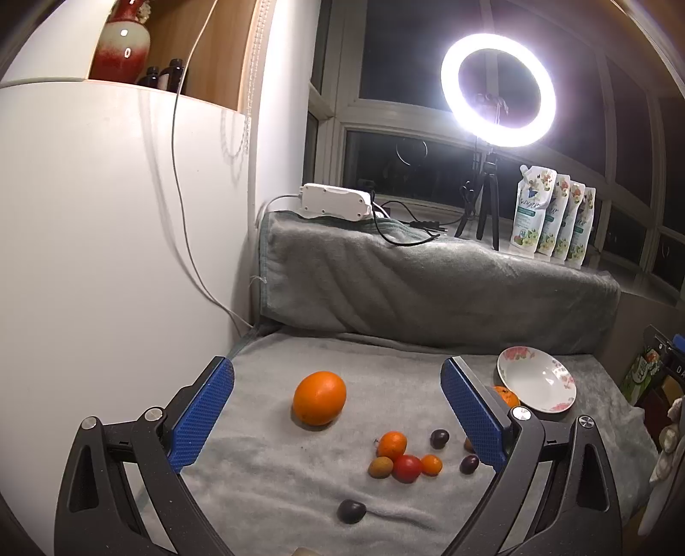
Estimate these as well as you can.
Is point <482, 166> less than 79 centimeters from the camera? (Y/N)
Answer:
Y
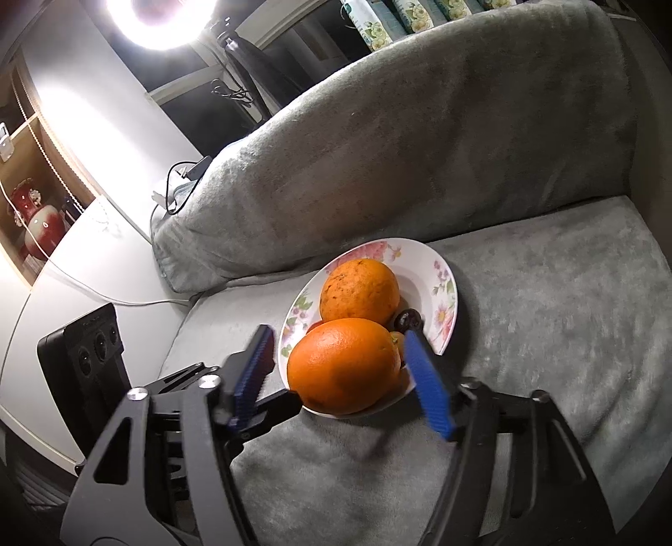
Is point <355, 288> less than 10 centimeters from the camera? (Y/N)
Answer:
N
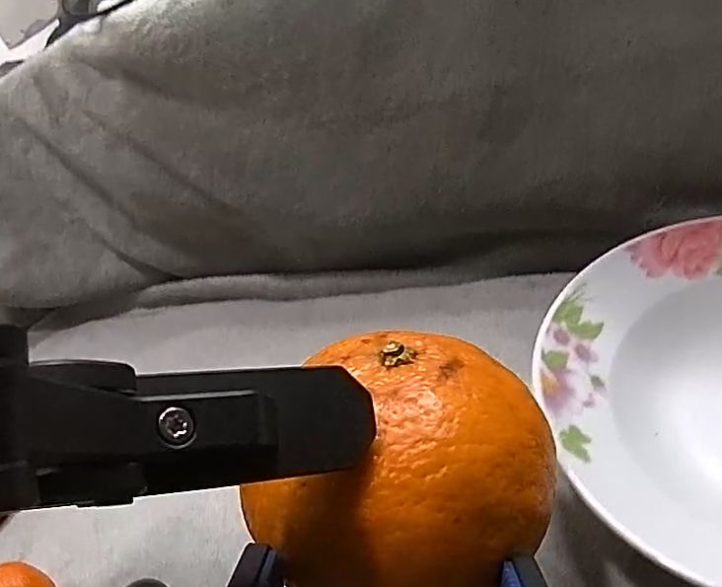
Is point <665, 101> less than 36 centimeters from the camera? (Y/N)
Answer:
Y
